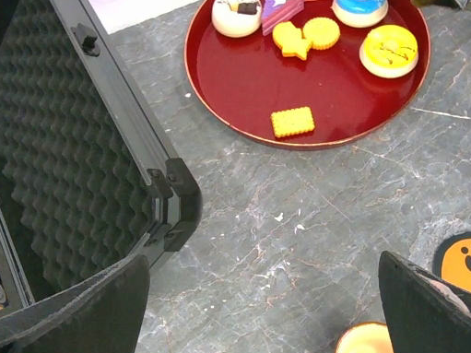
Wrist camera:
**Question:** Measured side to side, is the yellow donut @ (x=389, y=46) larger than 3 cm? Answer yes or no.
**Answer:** Yes.

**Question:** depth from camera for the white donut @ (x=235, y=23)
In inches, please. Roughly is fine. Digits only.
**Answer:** 20

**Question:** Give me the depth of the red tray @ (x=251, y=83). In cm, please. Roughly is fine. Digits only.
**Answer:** 50

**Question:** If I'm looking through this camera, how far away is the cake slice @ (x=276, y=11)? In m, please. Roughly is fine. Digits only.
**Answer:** 0.50

